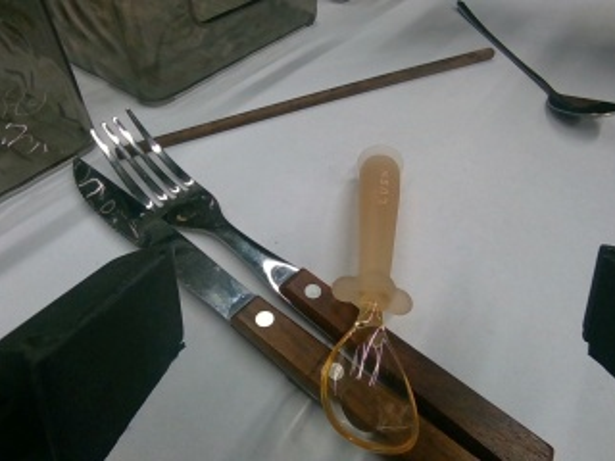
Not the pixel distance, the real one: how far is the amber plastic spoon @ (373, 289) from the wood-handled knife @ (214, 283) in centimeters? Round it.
About 6 cm, straight-line.
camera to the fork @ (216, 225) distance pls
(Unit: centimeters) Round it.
The camera is 17 cm from the fork @ (216, 225).
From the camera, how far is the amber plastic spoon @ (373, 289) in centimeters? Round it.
Roughly 14 cm.
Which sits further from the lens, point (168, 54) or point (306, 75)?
Probably point (306, 75).
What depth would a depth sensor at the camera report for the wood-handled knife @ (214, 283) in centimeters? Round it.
I'd estimate 15 cm.
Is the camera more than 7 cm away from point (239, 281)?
Yep
